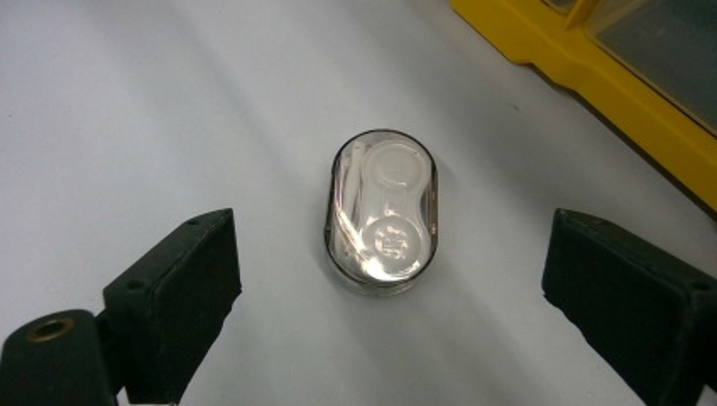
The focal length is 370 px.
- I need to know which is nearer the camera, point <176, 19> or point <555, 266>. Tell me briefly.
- That's point <555, 266>.
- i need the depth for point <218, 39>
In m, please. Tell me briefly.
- Close to 0.189 m.
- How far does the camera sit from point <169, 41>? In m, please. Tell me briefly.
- Roughly 0.189 m from the viewpoint.
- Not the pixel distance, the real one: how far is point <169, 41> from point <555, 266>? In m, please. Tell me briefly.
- Roughly 0.202 m in a straight line.
